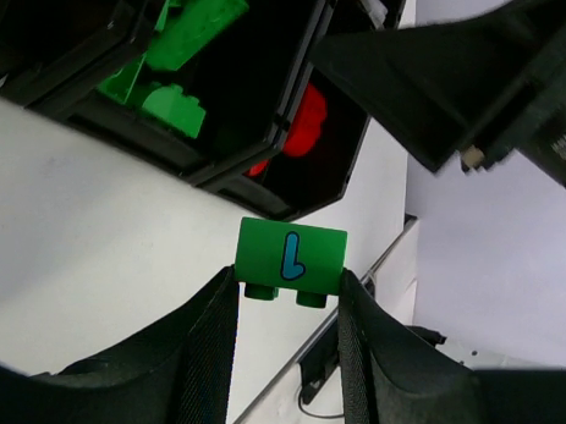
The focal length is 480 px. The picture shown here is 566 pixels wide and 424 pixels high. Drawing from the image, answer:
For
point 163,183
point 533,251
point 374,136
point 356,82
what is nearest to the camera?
point 356,82

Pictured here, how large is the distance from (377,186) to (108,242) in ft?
1.44

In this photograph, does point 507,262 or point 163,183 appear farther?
point 507,262

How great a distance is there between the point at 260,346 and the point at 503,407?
1.593 ft

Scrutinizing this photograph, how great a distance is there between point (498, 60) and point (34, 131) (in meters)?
0.23

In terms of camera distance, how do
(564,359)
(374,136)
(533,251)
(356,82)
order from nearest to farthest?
(356,82)
(374,136)
(533,251)
(564,359)

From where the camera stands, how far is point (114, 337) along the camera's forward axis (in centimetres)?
33.3

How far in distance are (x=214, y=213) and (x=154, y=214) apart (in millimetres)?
64

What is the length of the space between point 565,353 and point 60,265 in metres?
0.82

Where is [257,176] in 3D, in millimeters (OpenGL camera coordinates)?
(-22, 30, -414)

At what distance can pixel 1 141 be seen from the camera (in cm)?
24.5

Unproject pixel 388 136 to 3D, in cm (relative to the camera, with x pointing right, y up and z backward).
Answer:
(14.9, 10.7, -67.0)

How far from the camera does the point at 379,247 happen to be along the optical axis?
0.73 m

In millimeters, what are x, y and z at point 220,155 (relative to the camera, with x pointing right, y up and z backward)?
(-39, 36, -309)

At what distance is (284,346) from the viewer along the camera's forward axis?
0.54 m

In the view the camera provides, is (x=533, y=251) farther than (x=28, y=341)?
Yes

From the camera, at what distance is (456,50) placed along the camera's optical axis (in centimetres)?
19.1

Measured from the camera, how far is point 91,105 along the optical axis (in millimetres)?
236

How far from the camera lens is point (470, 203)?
76.5 cm

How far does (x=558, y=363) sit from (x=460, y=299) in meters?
0.20

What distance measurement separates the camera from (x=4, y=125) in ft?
0.80

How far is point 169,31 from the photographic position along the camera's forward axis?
275 millimetres

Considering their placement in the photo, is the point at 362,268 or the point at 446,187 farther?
the point at 446,187
